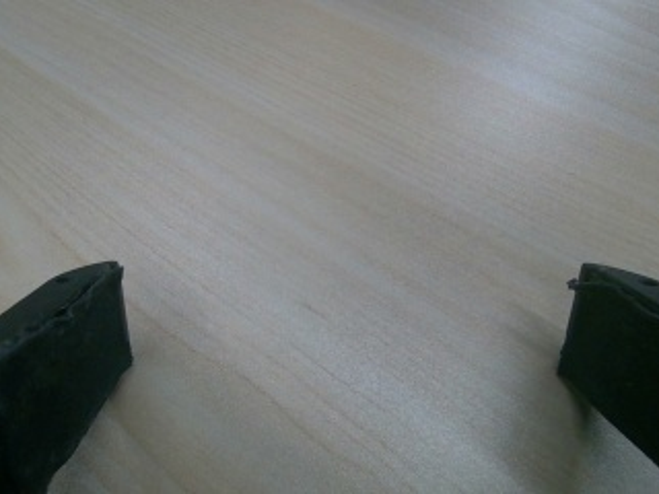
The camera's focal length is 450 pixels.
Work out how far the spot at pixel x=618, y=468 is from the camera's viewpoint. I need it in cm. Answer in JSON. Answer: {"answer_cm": 9.0}
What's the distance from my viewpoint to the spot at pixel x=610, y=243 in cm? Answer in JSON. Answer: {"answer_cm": 11.6}
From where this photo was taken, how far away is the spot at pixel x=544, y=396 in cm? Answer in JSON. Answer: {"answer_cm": 9.6}
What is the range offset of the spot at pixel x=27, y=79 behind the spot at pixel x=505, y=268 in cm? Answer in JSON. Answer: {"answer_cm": 2.2}
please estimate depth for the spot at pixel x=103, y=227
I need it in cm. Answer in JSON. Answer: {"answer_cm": 10.9}
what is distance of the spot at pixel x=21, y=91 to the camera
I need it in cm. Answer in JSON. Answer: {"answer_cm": 13.0}
